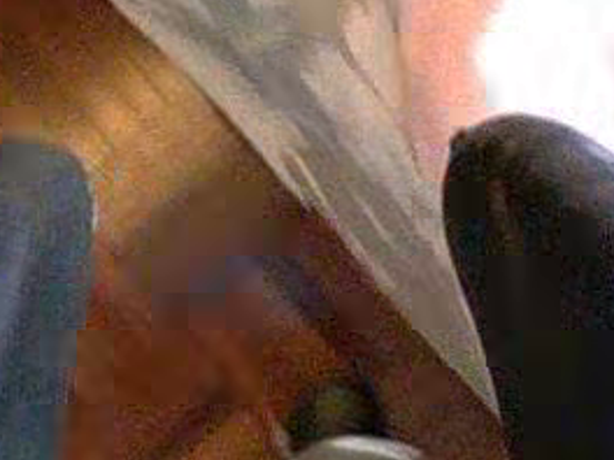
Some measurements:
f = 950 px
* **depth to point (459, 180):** 104 millimeters
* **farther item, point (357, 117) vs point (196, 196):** Point (196, 196)
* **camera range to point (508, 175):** 89 millimeters
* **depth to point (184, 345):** 658 millimeters
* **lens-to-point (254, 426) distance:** 656 millimeters
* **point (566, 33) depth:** 209 millimeters
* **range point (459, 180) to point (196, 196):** 564 millimeters
